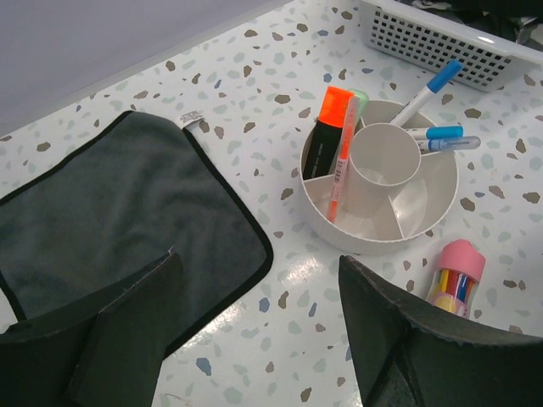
Is it more than 40 cm from the camera to point (372,253)?
=> no
How far from the camera would you say point (501,303) is, in centimeters?
=> 35.5 cm
which one closer to camera, point (421,97) or point (74,116)?
=> point (421,97)
